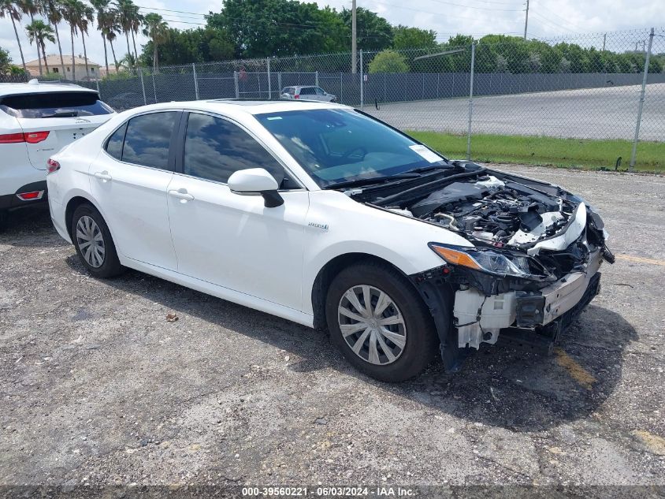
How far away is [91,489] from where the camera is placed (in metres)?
2.78

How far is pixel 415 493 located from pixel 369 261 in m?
1.32

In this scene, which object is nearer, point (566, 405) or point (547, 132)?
point (566, 405)

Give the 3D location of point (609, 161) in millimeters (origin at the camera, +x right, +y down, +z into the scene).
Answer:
(5264, -1677, 10996)

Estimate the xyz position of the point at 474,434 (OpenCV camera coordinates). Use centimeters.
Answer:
(76, 98, 308)

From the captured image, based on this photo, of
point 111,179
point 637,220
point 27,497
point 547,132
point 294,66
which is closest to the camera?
point 27,497

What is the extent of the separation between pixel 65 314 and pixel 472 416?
344 cm

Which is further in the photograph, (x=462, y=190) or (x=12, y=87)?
(x=12, y=87)

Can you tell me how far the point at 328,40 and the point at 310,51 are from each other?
4.12 metres

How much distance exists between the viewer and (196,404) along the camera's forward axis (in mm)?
3456

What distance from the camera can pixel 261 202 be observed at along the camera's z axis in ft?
12.8

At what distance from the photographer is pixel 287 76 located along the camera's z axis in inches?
1066

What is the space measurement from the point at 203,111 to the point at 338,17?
76858 mm

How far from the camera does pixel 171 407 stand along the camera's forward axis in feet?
11.3

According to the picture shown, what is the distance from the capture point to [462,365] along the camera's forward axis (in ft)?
11.1

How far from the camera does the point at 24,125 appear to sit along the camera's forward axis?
6.78 m

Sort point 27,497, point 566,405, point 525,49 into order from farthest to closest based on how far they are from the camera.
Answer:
1. point 525,49
2. point 566,405
3. point 27,497

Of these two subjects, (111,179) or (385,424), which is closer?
(385,424)

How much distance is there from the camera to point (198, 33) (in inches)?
2479

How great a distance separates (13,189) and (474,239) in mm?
5710

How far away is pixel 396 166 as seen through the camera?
4.34 metres

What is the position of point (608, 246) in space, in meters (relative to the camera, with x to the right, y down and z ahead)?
(2.89, -0.03, 6.05)

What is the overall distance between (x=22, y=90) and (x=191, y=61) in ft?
193
